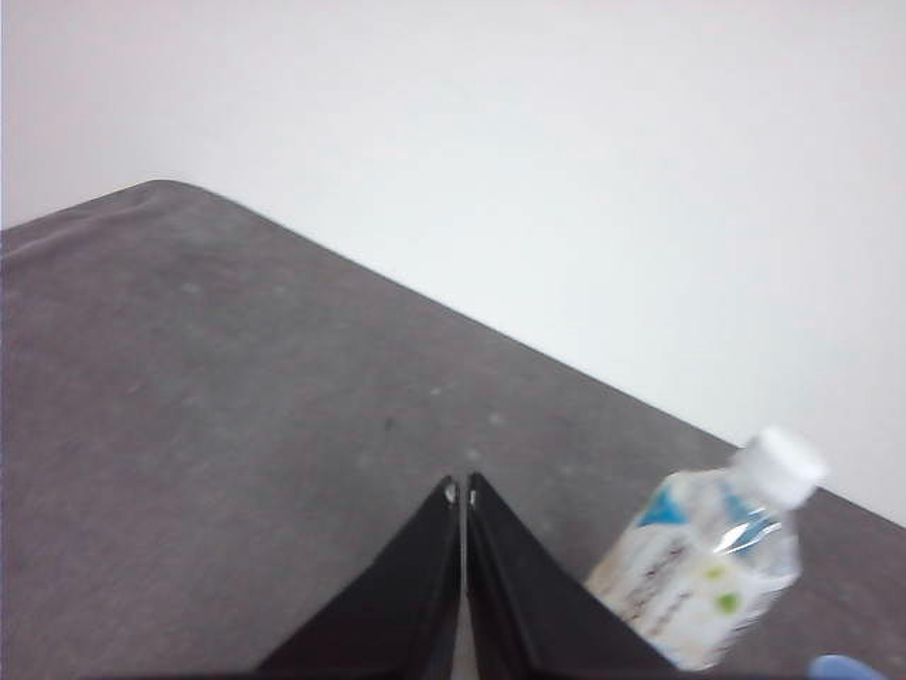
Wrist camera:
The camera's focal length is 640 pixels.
[INFO] the bottle @ 705,558 lateral position vs fingertips: right 9.7 centimeters
[INFO] forward distance from the jaw tips along the tool axis to the bottle @ 705,558: 10.9 centimeters
